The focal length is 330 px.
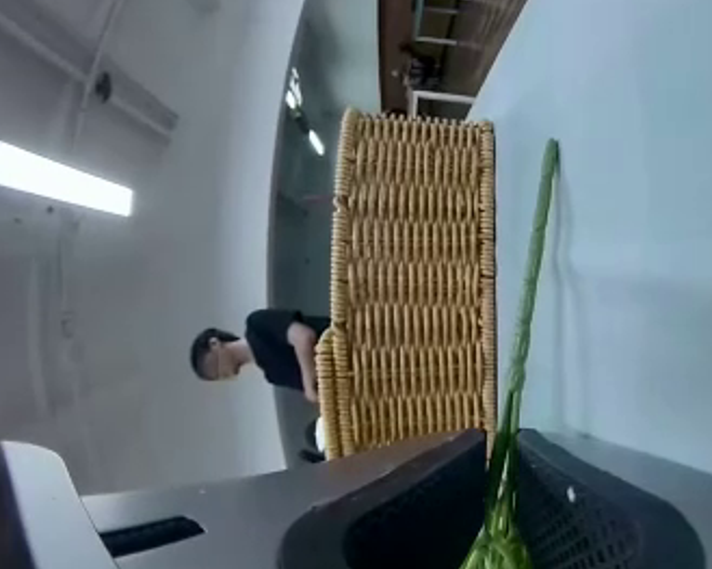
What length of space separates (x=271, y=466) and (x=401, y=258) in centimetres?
426.0

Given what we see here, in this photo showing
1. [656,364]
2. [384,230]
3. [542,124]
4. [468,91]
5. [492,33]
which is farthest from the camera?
[468,91]

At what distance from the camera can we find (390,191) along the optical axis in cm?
17.0

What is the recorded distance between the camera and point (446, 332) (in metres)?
0.163

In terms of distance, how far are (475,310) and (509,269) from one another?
0.029 meters

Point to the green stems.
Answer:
[533, 297]

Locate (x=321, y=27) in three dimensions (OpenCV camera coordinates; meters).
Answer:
(-0.814, -3.703, 4.341)

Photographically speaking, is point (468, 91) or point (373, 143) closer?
point (373, 143)

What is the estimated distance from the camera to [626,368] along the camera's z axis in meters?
0.059

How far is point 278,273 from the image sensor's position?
4.809 m

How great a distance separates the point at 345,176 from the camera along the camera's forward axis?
174 mm

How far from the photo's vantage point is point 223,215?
3.688 metres

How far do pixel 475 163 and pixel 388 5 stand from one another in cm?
544.9

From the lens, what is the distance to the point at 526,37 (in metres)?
0.122

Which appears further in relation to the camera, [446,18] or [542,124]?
[446,18]

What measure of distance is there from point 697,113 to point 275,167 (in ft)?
13.173

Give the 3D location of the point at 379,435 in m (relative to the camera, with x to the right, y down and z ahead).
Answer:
(0.008, 0.078, 0.166)

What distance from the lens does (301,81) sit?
4.623 metres
